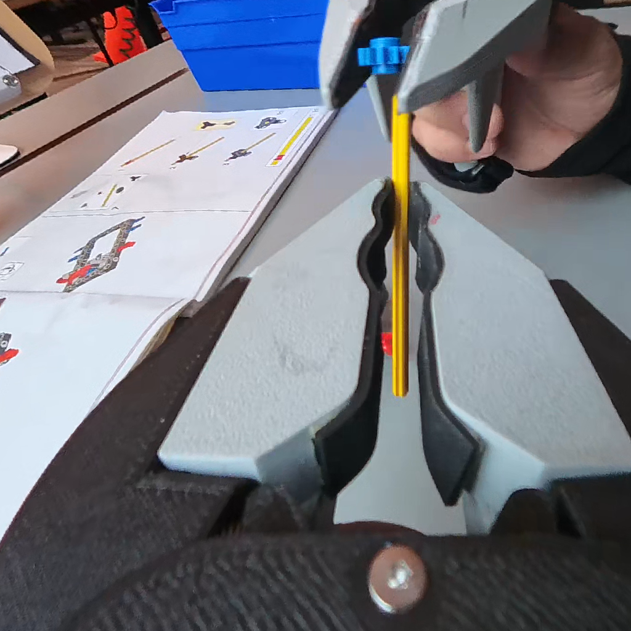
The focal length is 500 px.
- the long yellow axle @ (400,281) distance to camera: 138 millimetres
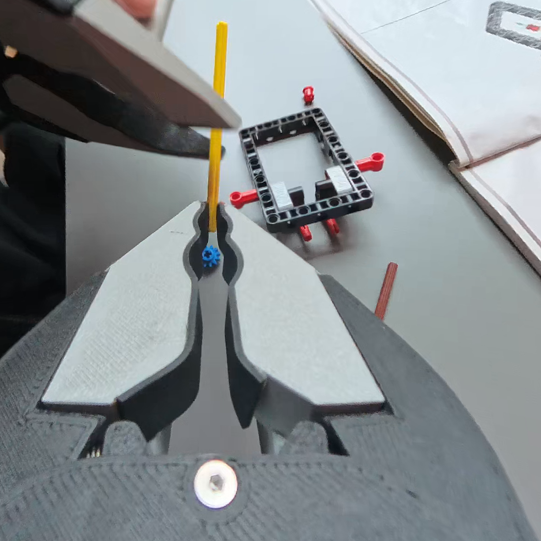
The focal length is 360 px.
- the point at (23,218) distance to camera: 238 millimetres
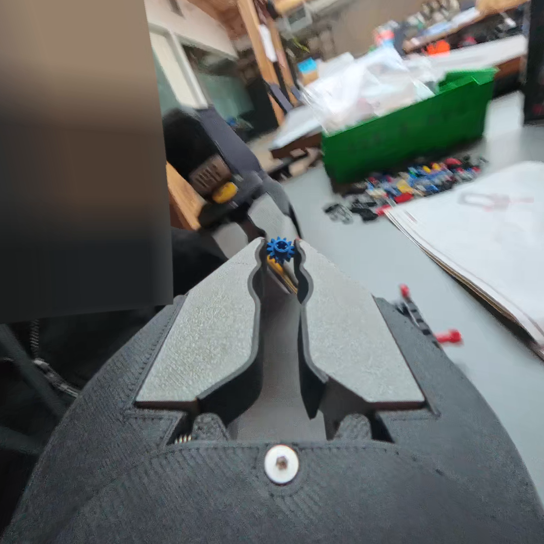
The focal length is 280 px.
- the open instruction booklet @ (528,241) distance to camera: 252 millimetres
